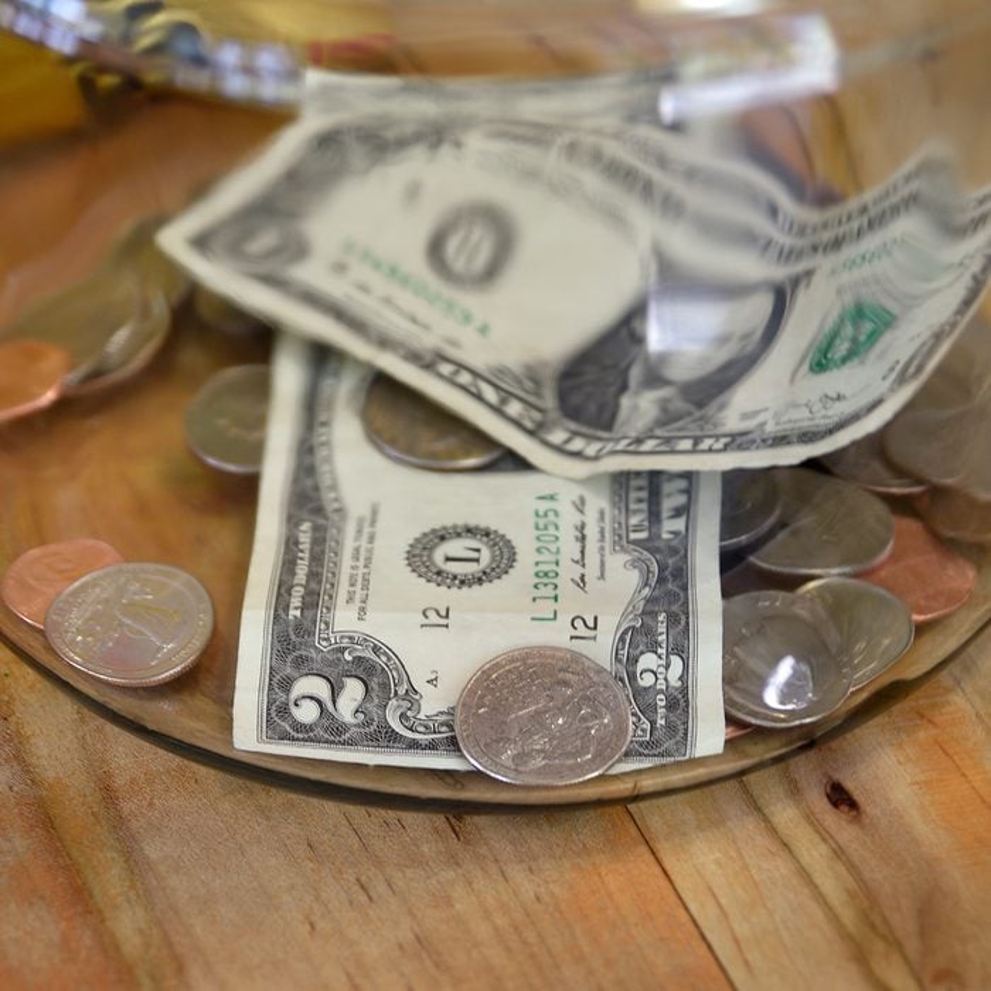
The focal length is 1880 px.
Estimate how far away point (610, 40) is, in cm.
26.6
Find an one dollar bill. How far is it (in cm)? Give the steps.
Position in the image: (598, 283)
Edges: (173, 227), (954, 329)
Apparent size = √((954 - 173)² + (329 - 227)²) = 788 px
Actual size ≈ 12.7 cm
Depth = focal length · actual size / apparent size = 1880 · 12.7 / 788 = 30.3 cm
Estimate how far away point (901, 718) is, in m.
0.260
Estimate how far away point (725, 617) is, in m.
0.267
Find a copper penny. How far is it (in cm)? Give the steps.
Position in the image: (923, 572)
Edges: (895, 545), (961, 605)
Apparent size = √((961 - 895)² + (605 - 545)²) = 89 px
Actual size ≈ 1.3 cm
Depth = focal length · actual size / apparent size = 1880 · 1.3 / 89 = 27.5 cm
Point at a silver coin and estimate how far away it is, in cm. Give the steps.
Position in the image: (542, 718)
Edges: (455, 715), (630, 721)
Apparent size = √((630 - 455)² + (721 - 715)²) = 175 px
Actual size ≈ 2.3 cm
Depth = focal length · actual size / apparent size = 1880 · 2.3 / 175 = 24.7 cm
